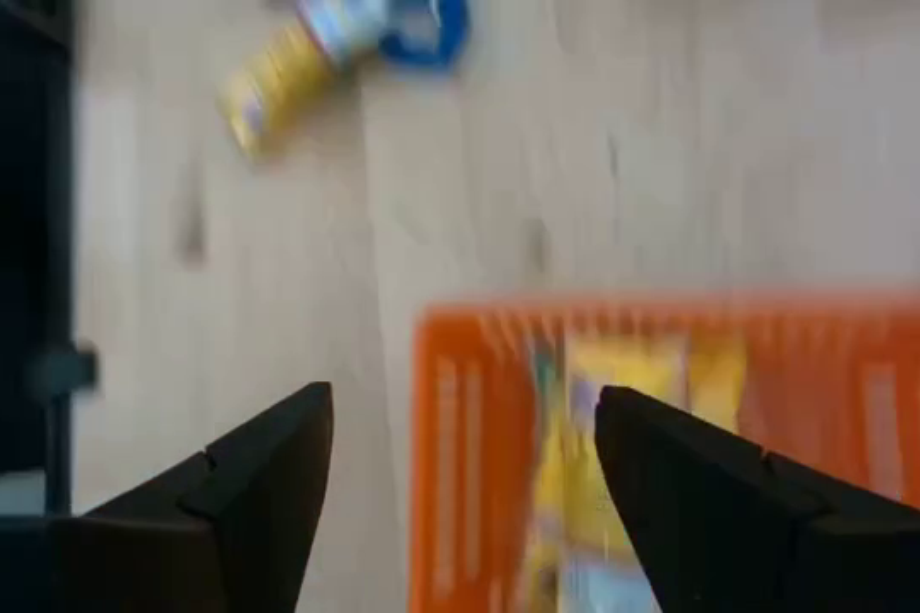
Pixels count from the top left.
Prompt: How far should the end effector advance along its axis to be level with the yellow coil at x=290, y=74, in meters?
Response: Close to 0.186 m.

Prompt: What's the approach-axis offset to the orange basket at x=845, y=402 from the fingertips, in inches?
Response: Around 2.6 in to go.

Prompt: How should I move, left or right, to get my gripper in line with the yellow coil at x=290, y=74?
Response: I'd say left.

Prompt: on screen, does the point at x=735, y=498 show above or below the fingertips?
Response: The point at x=735, y=498 appears below the fingertips in the image.

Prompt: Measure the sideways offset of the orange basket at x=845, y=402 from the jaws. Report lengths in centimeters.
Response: Probably 13.8 cm right.

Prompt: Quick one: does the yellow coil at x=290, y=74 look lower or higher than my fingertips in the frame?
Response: The yellow coil at x=290, y=74 is higher in the frame.

